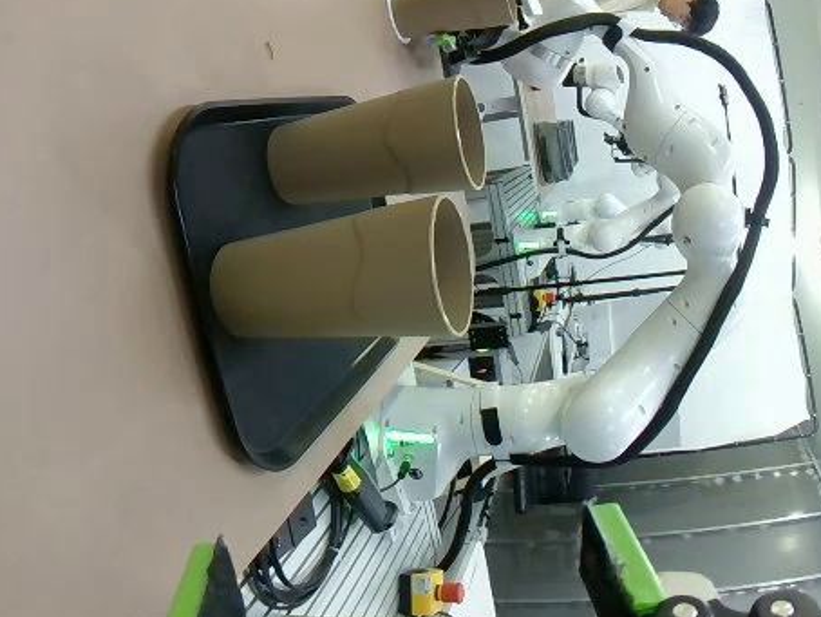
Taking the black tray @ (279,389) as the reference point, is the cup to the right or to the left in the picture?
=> Right
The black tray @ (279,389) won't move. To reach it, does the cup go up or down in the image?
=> Down
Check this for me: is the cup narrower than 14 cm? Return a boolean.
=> True
